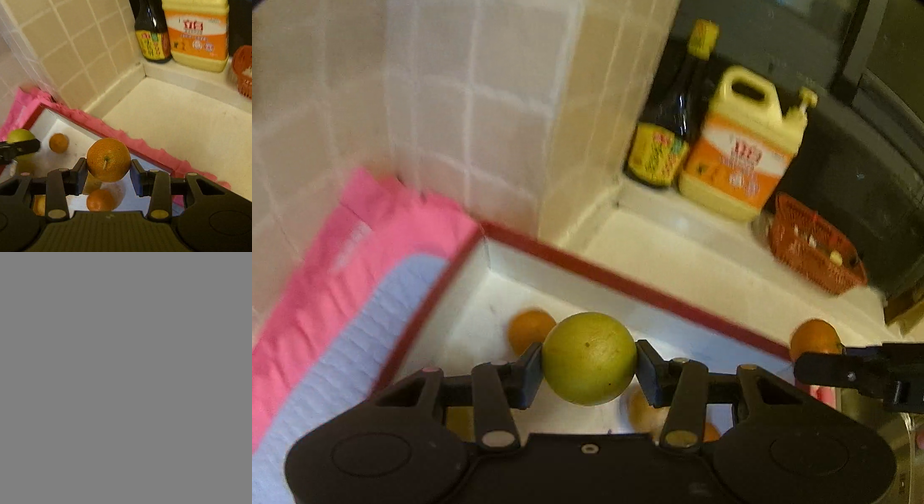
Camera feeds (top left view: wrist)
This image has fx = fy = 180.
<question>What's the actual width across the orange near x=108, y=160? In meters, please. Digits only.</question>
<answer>0.033</answer>
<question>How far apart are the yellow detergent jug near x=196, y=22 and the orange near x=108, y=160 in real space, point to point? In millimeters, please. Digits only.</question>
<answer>328</answer>
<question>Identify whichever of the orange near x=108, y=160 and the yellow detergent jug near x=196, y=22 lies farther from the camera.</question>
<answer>yellow detergent jug</answer>
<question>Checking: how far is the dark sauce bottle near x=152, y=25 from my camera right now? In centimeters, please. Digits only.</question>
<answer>36.0</answer>
